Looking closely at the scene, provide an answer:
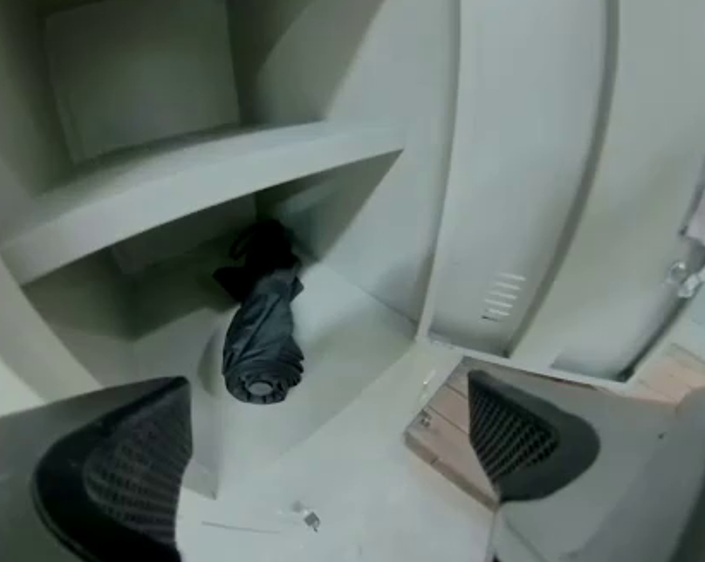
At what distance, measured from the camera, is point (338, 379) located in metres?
0.250

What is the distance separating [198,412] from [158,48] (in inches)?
19.22

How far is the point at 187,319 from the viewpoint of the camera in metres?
0.301

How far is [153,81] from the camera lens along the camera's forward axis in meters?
0.255

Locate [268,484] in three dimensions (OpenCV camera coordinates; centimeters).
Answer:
(-6.3, 16.3, 17.4)

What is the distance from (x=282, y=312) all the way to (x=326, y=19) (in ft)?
0.977

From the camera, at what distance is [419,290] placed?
0.891 ft

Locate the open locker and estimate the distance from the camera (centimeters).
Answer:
(131,74), 22.7 centimeters

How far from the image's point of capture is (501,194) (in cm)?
17.2

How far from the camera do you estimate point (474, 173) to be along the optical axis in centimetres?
17.3

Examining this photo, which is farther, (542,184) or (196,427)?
(196,427)

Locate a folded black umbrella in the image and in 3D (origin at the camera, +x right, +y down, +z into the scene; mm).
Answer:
[263, 338], at (-77, 52, 218)

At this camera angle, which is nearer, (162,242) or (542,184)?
(542,184)

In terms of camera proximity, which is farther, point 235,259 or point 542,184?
point 235,259

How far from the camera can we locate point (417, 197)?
0.717 ft

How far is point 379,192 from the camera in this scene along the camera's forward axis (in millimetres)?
248

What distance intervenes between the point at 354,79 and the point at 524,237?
0.203 m

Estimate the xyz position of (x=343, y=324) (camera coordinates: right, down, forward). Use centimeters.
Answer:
(-1.0, 5.2, 30.5)

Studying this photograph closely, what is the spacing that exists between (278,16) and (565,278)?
15.99 inches
